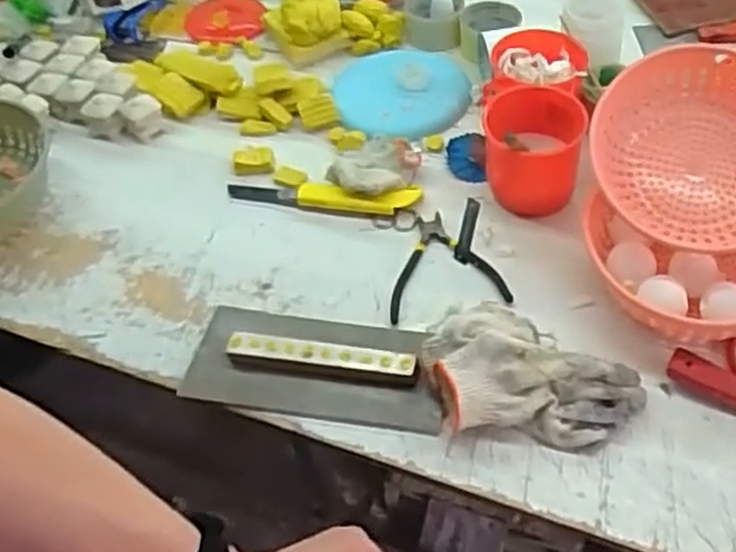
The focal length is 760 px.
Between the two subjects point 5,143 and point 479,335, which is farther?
point 5,143

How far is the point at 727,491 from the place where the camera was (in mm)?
652

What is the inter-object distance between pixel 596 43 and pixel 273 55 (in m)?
0.492

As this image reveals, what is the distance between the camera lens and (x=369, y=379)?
2.492 ft

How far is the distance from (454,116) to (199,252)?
14.16 inches

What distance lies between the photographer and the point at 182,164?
102.5cm

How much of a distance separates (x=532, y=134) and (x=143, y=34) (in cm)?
65.4

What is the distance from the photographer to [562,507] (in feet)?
2.205

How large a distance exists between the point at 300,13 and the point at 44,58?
1.130ft

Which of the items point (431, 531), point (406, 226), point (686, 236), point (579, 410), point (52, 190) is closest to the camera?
point (579, 410)

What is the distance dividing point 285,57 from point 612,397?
709 mm

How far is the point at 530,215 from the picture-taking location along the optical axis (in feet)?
2.893

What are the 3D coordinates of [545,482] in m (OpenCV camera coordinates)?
(0.159, 0.178, 0.688)

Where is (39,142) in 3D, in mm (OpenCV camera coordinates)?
(-391, -174, 1033)

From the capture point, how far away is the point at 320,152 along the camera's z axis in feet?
3.215

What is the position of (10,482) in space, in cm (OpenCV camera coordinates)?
(-17.0, 9.7, 45.2)

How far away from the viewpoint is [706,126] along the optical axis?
0.784 metres

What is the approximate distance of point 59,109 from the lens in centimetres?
106.8

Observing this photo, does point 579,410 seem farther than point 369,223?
No

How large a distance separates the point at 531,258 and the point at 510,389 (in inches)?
7.38

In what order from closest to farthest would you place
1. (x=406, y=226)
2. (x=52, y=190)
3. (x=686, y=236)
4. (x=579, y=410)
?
(x=579, y=410) → (x=686, y=236) → (x=406, y=226) → (x=52, y=190)

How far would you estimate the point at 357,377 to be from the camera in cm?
76.2

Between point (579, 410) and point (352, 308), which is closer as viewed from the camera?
point (579, 410)
